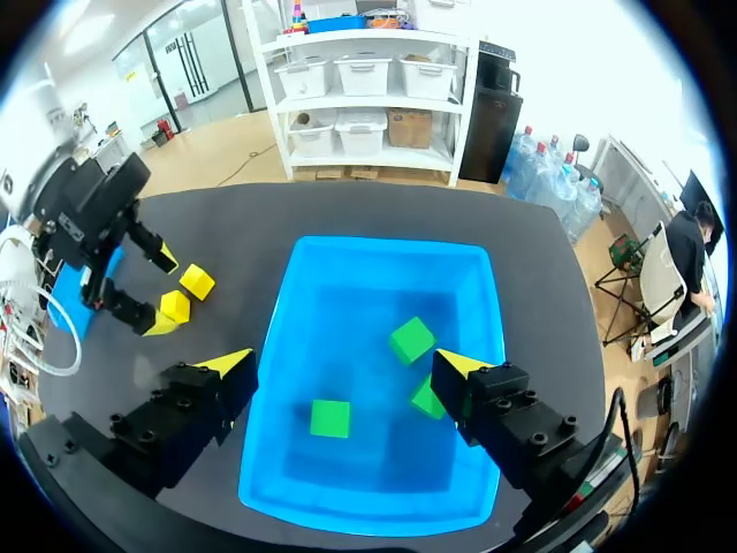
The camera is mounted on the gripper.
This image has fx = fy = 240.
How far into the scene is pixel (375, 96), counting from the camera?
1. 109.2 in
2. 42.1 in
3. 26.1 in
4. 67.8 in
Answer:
2. 42.1 in
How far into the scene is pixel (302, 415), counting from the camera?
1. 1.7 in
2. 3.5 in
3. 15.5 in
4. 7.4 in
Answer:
4. 7.4 in
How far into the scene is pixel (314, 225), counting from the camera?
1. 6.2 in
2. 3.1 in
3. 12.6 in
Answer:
3. 12.6 in
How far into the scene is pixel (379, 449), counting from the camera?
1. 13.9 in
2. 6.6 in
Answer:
2. 6.6 in
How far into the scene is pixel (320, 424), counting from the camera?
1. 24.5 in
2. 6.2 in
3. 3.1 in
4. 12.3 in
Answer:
2. 6.2 in
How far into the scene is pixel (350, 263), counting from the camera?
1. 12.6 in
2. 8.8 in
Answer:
2. 8.8 in
